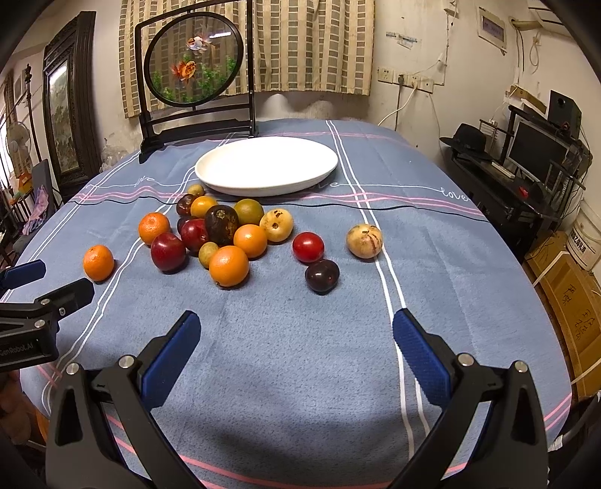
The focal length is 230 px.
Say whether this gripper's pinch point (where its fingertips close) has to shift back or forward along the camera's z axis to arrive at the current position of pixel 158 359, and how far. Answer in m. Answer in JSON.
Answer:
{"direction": "back", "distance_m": 0.065}

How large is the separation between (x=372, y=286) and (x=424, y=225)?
13.3 centimetres

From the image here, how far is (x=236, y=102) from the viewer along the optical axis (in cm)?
102.2

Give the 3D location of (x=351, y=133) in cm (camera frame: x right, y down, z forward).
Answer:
(14.8, -30.5, 56.5)

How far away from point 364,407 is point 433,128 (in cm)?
144.1

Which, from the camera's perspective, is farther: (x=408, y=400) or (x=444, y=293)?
(x=444, y=293)

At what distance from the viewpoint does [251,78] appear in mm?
487

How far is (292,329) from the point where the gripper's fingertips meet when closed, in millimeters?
59

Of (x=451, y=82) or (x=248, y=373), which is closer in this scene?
(x=248, y=373)

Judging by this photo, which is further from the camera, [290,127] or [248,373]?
[290,127]

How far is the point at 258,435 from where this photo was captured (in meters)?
0.112

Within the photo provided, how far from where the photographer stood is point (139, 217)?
30.3 centimetres

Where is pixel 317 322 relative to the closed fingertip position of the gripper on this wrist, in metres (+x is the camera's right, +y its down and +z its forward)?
(0.015, 0.027, 0.054)

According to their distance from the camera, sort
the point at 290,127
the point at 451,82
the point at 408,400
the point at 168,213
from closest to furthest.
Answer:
the point at 408,400
the point at 168,213
the point at 290,127
the point at 451,82

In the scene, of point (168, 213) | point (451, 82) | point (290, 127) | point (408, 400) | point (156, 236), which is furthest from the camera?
point (451, 82)

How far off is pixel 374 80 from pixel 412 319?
51.06 inches

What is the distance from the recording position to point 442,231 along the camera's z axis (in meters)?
0.263

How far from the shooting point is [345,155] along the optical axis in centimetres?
45.1

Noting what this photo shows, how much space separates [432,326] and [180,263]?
254 mm

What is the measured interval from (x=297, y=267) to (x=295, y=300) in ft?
0.136

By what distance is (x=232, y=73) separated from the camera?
1.542 ft

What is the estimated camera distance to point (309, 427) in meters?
0.118

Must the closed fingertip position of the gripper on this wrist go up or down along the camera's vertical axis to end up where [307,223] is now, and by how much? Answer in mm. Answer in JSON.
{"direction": "up", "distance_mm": 63}

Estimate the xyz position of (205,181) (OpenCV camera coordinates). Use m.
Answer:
(-0.137, -0.096, 0.316)

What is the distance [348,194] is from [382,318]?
205 mm

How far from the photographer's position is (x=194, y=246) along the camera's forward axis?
23.6 centimetres

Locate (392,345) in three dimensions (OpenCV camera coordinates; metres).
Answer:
(0.077, 0.081, 0.163)
